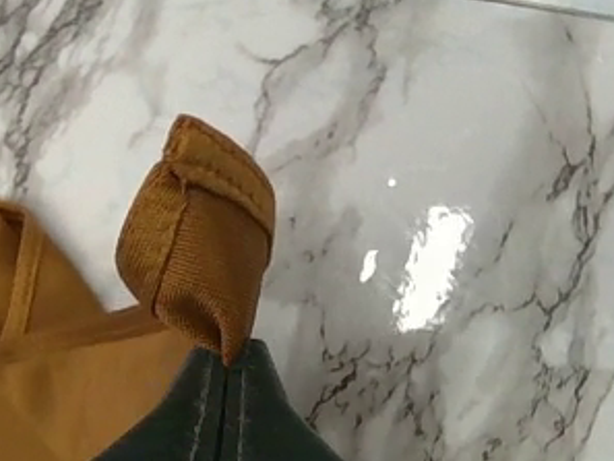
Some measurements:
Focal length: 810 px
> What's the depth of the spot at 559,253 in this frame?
approx. 26.2 cm
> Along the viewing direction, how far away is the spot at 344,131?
approx. 29.0 cm
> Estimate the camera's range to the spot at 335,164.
approx. 28.8 cm
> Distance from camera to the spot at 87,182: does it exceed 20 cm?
yes
